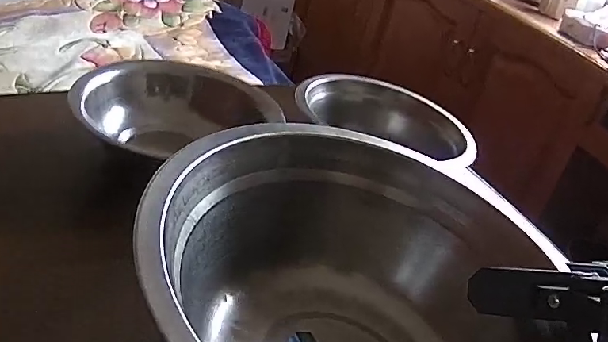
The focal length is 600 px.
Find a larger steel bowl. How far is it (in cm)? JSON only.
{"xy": [269, 233], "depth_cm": 23.7}
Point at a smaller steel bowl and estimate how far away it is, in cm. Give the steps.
Location: (388, 112)
Edges: (298, 85), (474, 142)
Size in pixels = √((474 − 298)² + (142 − 85)²) = 185 px
Real size ≈ 13.2 cm
Depth = focal length × real size / size in pixels = 600 × 13.2 / 185 = 42.8 cm
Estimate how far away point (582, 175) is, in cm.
119.1
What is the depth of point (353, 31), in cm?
174.6
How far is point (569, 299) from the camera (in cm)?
18.0
